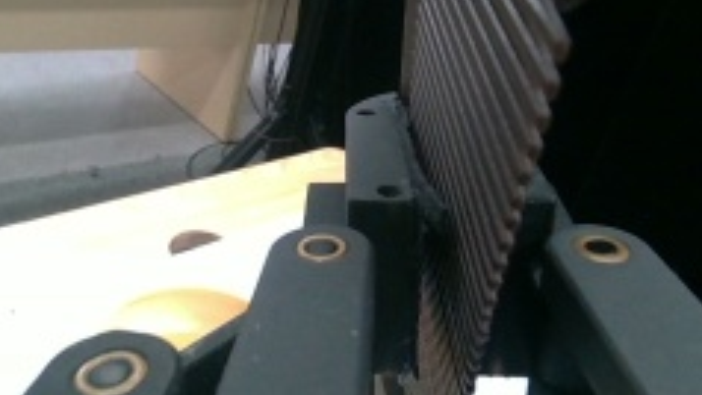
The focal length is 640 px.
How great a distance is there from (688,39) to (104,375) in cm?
119.8

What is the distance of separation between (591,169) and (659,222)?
6.03 inches

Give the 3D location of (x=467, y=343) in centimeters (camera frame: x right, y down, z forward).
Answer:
(1.4, 1.7, 7.8)

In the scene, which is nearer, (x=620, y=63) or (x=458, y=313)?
(x=458, y=313)

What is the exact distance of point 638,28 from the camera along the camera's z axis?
1.11 m

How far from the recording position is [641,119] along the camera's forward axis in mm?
1143

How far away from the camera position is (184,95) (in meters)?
2.09

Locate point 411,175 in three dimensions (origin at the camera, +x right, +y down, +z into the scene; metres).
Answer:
(0.009, -0.003, 0.097)

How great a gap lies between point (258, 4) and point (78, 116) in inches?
25.36

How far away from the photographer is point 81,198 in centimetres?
158.2

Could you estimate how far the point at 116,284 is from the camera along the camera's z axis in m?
0.42

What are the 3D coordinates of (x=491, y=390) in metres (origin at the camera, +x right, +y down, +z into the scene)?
(0.092, 0.126, 0.430)

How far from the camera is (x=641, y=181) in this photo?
1173mm

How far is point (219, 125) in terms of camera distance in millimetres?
1999

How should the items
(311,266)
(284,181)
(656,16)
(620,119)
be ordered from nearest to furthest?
(311,266) → (284,181) → (656,16) → (620,119)

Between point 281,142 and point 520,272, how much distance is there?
1574mm

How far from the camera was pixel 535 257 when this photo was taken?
8.4 centimetres

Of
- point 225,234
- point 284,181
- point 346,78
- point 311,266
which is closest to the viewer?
point 311,266

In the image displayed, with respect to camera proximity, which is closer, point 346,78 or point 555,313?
point 555,313

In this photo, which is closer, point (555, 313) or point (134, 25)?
point (555, 313)

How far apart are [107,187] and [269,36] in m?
0.65

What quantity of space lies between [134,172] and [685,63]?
1349 mm

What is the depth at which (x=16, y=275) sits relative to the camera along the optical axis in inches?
16.57
